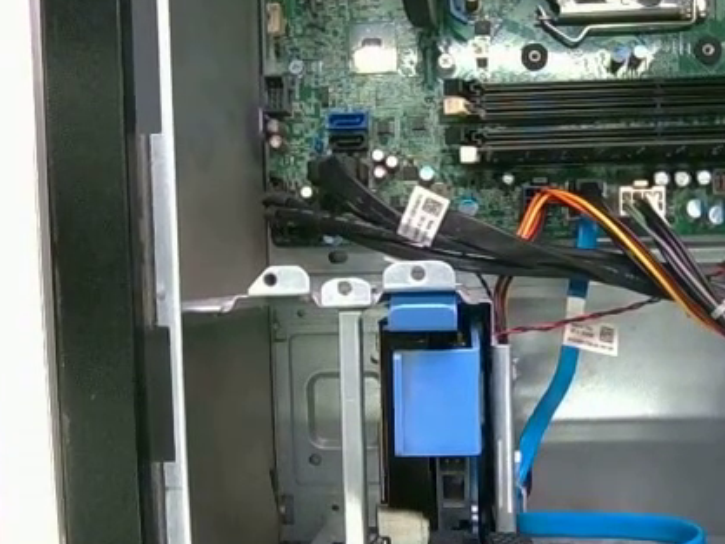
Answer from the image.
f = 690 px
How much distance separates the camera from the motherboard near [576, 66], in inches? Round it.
12
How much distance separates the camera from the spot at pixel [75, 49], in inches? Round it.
6
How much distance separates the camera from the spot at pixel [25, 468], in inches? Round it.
14
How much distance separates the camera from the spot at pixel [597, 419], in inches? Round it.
12
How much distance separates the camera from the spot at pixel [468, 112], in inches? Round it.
11
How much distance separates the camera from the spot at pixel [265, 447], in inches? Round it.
12
